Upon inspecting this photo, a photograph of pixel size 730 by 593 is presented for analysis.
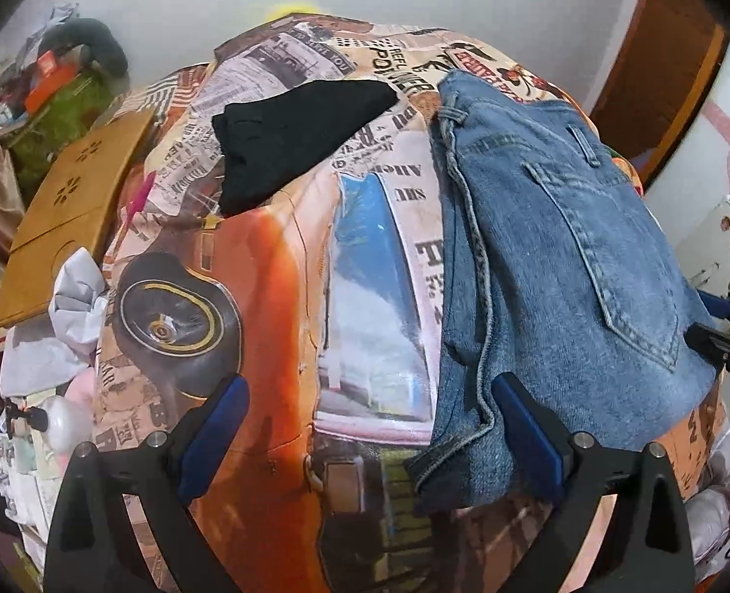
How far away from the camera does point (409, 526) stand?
0.310 ft

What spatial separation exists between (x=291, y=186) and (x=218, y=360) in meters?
0.205

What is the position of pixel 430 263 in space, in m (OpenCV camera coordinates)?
(0.038, -0.019, 0.172)

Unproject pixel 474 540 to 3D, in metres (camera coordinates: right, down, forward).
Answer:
(0.043, 0.096, 0.084)

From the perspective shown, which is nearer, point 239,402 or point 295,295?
point 239,402

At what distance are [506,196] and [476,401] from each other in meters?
0.115

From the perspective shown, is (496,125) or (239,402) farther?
(496,125)

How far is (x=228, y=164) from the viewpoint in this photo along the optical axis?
0.329m

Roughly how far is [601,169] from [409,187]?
7.06 inches

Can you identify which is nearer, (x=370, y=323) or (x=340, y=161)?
(x=370, y=323)

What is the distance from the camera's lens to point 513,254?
14.0cm

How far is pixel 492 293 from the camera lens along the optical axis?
0.140 m

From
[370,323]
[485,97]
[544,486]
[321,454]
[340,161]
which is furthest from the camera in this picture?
[340,161]

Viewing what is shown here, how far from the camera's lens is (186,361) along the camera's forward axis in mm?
207

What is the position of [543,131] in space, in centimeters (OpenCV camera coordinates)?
(14.0, -12.9, 18.1)

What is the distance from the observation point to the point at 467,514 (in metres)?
0.094

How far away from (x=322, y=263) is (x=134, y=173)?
50.3 centimetres

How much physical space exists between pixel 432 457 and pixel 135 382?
0.743 feet

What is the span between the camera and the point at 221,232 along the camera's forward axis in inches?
11.24

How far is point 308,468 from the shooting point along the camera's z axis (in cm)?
11.9

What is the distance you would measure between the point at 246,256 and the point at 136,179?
38.2 centimetres

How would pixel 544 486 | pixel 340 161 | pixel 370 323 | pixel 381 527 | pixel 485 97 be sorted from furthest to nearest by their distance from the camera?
1. pixel 340 161
2. pixel 485 97
3. pixel 370 323
4. pixel 381 527
5. pixel 544 486

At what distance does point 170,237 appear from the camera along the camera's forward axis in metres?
0.269
